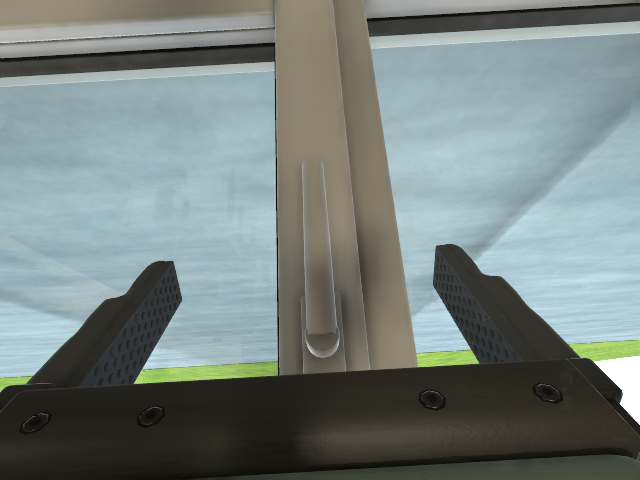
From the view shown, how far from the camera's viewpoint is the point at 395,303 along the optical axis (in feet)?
0.95

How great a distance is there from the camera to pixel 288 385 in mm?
72

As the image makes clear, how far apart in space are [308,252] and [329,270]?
1.7 cm

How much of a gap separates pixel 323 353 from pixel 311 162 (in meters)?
0.13

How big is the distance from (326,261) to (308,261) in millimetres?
11

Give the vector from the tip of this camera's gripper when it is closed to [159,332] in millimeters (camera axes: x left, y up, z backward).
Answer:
(54, -20, 22)

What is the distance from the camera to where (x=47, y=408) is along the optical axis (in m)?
0.07

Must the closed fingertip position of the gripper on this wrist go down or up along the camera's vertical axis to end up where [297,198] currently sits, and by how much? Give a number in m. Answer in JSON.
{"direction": "up", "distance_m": 0.048}

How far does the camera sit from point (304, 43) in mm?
371

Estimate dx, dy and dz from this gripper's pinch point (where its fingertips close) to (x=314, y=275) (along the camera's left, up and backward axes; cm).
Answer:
(-0.3, -0.7, -6.2)

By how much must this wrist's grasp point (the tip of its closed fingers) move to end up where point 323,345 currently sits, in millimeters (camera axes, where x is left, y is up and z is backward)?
(-8, -46, -52)

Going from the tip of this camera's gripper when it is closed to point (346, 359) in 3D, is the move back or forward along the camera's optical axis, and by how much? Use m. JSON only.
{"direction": "forward", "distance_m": 0.091}

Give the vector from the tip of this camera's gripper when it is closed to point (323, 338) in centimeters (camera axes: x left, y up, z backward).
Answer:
(-0.8, -4.3, -5.3)

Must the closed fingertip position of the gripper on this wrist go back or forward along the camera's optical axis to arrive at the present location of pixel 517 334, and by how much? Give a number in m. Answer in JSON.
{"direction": "back", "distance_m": 0.061}

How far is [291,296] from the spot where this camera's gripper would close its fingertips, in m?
0.11

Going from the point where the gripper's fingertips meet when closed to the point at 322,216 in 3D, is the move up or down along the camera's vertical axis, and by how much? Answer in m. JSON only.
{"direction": "up", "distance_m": 0.030}

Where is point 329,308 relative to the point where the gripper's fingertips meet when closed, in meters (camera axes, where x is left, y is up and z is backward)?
(-0.012, -0.026, -0.056)

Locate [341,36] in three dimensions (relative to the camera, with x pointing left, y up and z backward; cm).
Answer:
(-2.3, 22.0, -40.4)

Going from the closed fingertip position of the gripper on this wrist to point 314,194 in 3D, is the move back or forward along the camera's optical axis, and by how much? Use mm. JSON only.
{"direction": "forward", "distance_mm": 85}

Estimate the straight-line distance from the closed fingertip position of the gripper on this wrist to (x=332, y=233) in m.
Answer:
0.13
